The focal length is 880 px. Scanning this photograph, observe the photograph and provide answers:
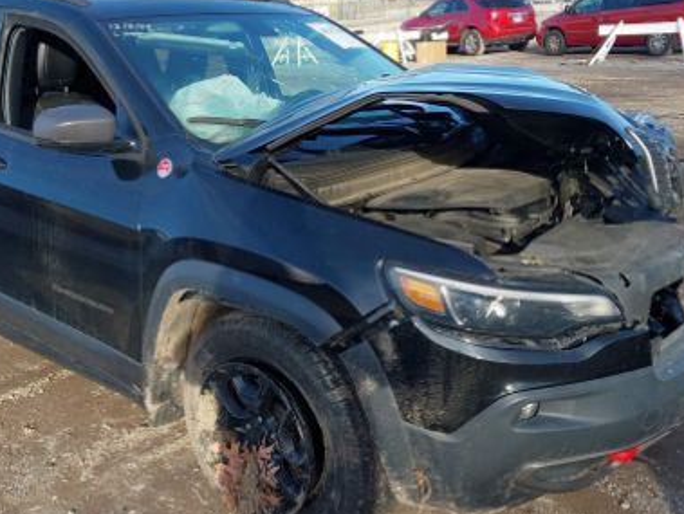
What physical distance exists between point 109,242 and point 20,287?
68 centimetres

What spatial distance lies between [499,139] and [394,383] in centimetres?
161

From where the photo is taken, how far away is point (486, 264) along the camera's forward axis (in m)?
2.63

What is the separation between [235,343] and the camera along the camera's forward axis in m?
2.95

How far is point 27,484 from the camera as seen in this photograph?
346 cm

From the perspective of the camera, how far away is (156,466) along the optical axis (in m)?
3.58

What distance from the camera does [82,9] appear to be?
11.5 feet

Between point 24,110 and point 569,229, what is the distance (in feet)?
7.59

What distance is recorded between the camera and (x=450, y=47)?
24025mm

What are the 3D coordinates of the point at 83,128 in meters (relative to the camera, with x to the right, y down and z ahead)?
(-0.91, -0.45, 3.01)

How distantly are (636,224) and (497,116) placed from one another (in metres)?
0.67

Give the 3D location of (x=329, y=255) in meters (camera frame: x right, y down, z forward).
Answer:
(-0.04, -0.01, 2.67)

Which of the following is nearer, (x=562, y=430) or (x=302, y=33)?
(x=562, y=430)

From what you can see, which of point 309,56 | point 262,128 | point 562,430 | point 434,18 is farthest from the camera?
point 434,18

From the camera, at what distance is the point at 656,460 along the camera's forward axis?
3.63m

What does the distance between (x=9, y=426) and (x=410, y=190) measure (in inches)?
84.3

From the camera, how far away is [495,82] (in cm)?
325

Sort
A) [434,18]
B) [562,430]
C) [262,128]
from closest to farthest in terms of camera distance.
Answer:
[562,430], [262,128], [434,18]

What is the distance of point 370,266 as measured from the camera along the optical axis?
8.57ft

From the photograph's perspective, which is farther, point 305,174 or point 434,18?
point 434,18

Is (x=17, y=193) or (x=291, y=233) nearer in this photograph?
(x=291, y=233)

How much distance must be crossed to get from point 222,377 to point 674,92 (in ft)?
42.5

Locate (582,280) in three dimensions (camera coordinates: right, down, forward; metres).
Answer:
(0.73, 0.07, 2.75)
